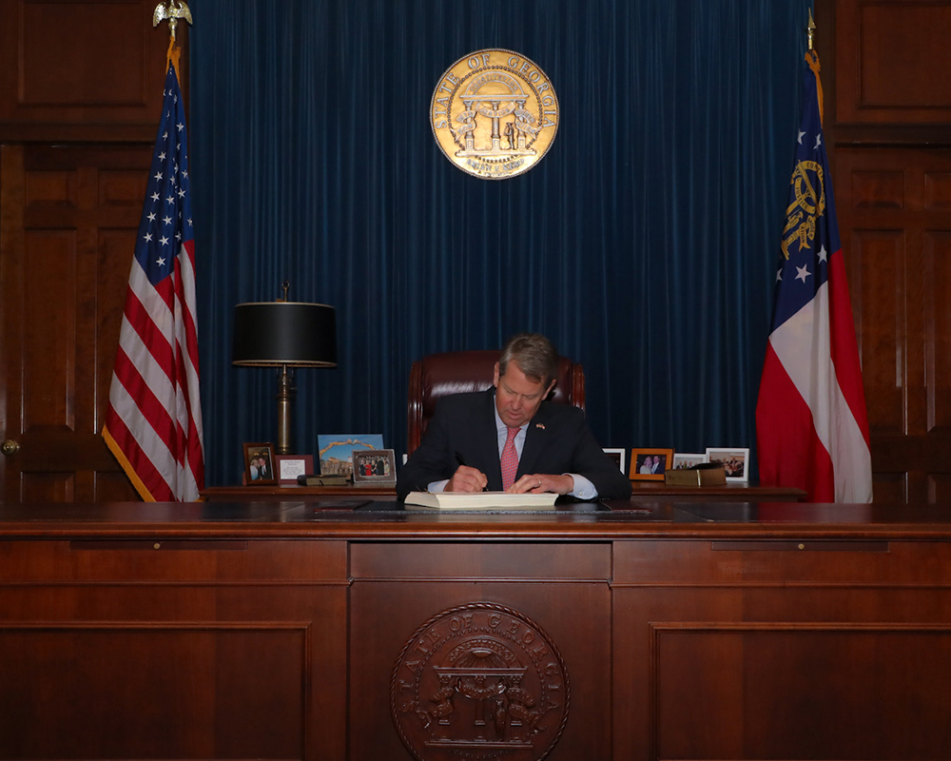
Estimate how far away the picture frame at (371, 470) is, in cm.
360.4
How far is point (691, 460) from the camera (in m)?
3.676
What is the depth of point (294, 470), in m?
3.568
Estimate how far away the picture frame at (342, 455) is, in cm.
368.4
